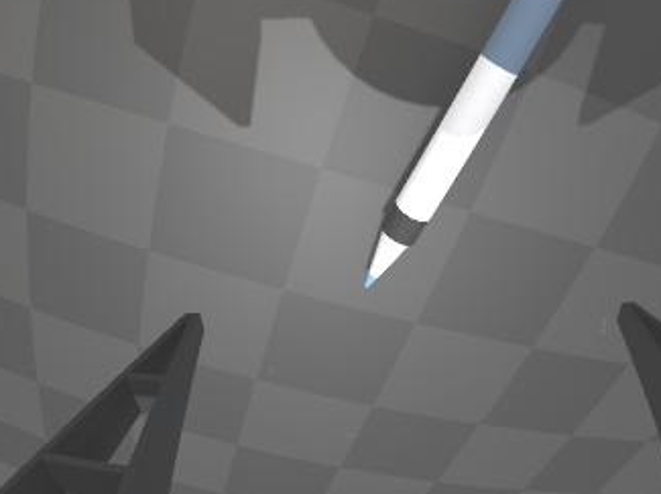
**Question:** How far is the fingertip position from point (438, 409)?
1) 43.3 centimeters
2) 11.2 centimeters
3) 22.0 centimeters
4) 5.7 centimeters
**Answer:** 2)

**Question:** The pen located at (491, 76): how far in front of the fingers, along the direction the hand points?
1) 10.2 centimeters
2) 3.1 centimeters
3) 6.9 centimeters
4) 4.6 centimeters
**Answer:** 4)

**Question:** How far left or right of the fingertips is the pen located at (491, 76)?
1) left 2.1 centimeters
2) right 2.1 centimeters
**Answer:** 2)

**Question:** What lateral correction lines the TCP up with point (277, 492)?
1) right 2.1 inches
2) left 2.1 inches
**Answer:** 2)

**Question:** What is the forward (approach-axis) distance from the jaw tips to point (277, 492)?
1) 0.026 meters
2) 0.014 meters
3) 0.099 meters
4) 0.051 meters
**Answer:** 4)

